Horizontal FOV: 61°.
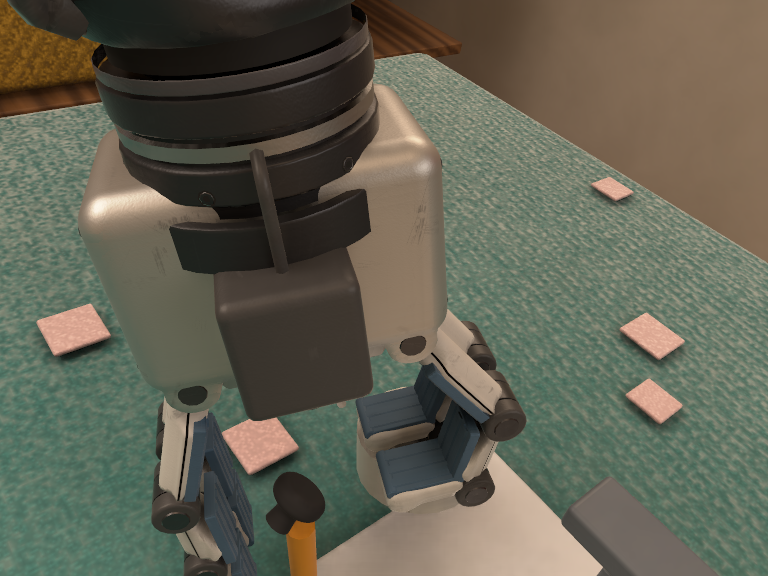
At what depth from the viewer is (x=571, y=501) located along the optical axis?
33.8 cm

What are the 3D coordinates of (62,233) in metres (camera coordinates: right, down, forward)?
(-0.211, -0.036, 0.432)

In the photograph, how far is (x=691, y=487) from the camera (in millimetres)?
356

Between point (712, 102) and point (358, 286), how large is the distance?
177.0 cm

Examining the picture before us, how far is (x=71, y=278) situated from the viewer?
1.319ft

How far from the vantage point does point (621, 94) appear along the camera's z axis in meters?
1.824

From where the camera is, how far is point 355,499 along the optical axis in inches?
12.56

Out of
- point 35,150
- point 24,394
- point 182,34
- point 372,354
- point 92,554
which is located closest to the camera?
point 182,34

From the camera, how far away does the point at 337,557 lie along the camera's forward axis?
0.277 m

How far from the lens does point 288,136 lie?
137 mm

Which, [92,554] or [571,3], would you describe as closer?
[92,554]

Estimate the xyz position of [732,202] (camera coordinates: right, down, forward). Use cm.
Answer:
(89.0, -21.8, 167.9)

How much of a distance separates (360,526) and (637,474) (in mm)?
157

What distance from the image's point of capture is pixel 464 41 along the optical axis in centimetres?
220.6

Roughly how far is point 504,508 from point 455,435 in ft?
0.330

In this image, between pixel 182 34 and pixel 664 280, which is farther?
pixel 664 280

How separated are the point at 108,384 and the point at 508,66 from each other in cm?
198.1

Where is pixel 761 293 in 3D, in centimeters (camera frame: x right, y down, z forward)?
(29.1, 0.4, 50.7)

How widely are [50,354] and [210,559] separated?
18.8cm

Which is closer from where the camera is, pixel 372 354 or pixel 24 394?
pixel 372 354

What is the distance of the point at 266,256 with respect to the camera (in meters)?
0.147

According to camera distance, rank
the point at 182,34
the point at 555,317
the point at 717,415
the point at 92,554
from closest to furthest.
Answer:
the point at 182,34, the point at 92,554, the point at 717,415, the point at 555,317

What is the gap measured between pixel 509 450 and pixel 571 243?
0.717ft
